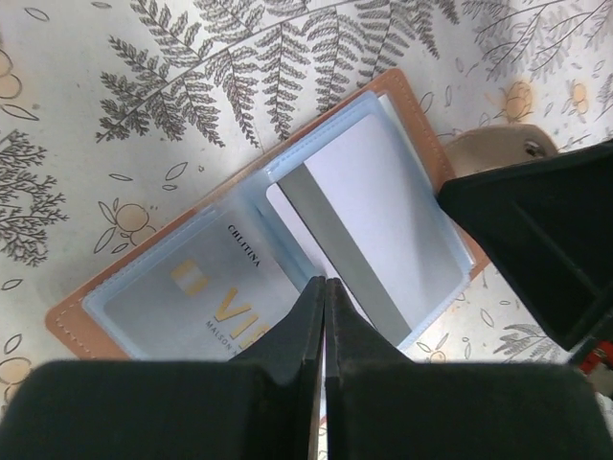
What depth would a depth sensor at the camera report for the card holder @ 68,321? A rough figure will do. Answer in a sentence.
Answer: The z-distance from the camera to the card holder @ 68,321 is 14 cm.
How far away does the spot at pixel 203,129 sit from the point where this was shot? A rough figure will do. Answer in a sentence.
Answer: The spot at pixel 203,129 has a depth from the camera of 15 cm.
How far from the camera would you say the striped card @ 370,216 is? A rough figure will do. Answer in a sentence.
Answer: Seen from the camera, the striped card @ 370,216 lies at a depth of 16 cm.
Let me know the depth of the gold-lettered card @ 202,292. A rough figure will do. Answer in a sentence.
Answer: By my estimate, the gold-lettered card @ 202,292 is 15 cm from the camera.
